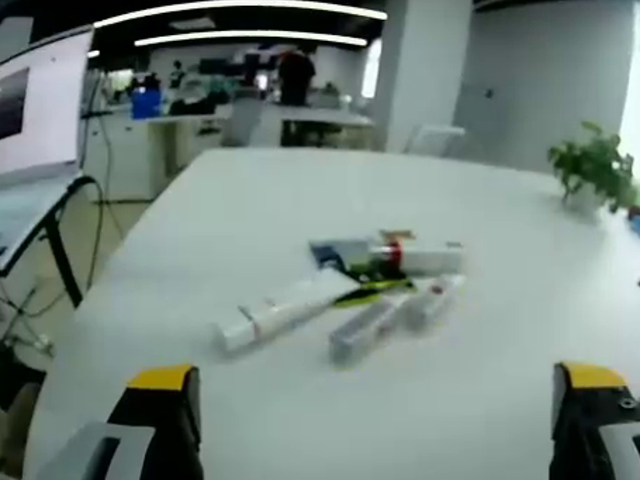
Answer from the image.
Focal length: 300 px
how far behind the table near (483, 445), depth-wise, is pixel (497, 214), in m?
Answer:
0.48 m
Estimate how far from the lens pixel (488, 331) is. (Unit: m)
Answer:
0.32 m
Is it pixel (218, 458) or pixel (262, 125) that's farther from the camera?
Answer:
pixel (262, 125)
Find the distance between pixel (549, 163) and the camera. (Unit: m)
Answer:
2.18 m
